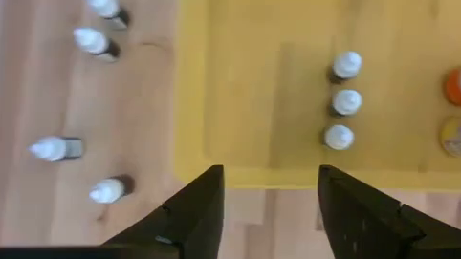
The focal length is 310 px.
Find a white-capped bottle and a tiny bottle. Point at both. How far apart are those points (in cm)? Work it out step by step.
White-capped bottle: at (53, 148), depth ≈ 22.9 cm
Tiny bottle: at (95, 44), depth ≈ 23.7 cm
Offset across the image ≈ 8.4 cm
Depth offset = 23.7 − 22.9 = 0.8 cm
Straight-line distance = √(offset across the image² + depth offset²) = √(8.4² + 0.8²) = 8.4 cm
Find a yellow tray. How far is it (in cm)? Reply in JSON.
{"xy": [275, 12], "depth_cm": 27.0}
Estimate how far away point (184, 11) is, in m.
0.273
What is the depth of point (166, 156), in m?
0.265
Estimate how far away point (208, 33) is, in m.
0.271
